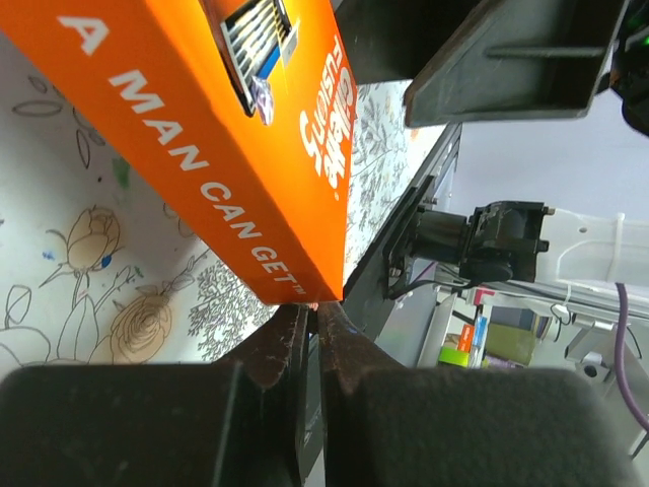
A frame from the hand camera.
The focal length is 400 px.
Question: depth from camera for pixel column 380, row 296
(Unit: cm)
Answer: 43.9 centimeters, roughly.

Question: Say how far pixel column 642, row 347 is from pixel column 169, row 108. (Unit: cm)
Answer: Roughly 100.4 centimeters in a straight line.

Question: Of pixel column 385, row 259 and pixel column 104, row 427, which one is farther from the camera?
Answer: It's pixel column 385, row 259.

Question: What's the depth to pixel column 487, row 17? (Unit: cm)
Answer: I'd estimate 12.9 centimeters.

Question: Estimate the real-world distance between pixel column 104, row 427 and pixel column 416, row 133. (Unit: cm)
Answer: Looks like 44.6 centimeters.

